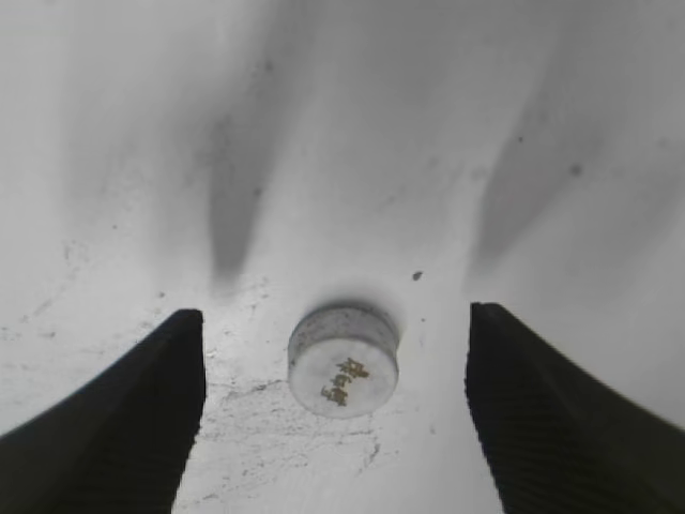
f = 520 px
So how far away from us is the cap at 343,360 in this picture? No need to be exact.
Close to 5 inches.
distance the spot at pixel 425,410 and the spot at pixel 36,102
No need to be exact.
Roughly 5 inches in a straight line.
Estimate how far from the lens the spot at pixel 19,259 is. No need to be exact.
The depth is 5 inches.
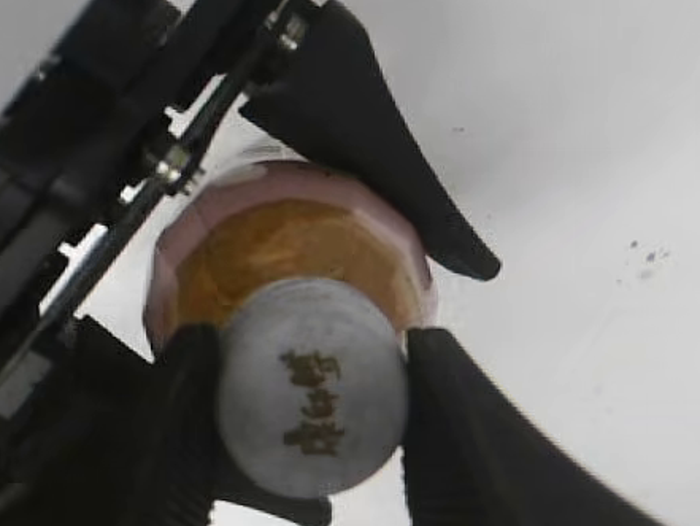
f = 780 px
So how far away from us is the cap at 311,385 in this picture? No need to be exact.
Close to 4 inches.
distance the cap at 311,385 and the spot at pixel 623,447
No need to be exact.
Roughly 11 inches in a straight line.
Estimate how far from the lens the spot at pixel 537,280 is. No need to be exact.
The depth is 13 inches.
